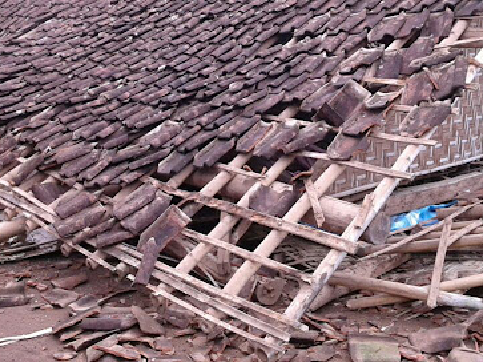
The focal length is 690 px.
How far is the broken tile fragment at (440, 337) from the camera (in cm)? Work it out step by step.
Endpoints: (409, 342), (465, 333)
Actual span ≈ 36.5 cm
Apparent span = √((465 − 409)² + (342 − 333)²) = 57 px
Depth = focal length × actual span / apparent span = 690 × 36.5 / 57 = 441.8 cm
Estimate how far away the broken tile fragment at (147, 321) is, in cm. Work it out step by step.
Endpoints: (132, 306), (160, 335)
Actual span ≈ 27.9 cm
Apparent span = √((160 − 132)² + (335 − 306)²) = 40 px
Depth = focal length × actual span / apparent span = 690 × 27.9 / 40 = 481.3 cm
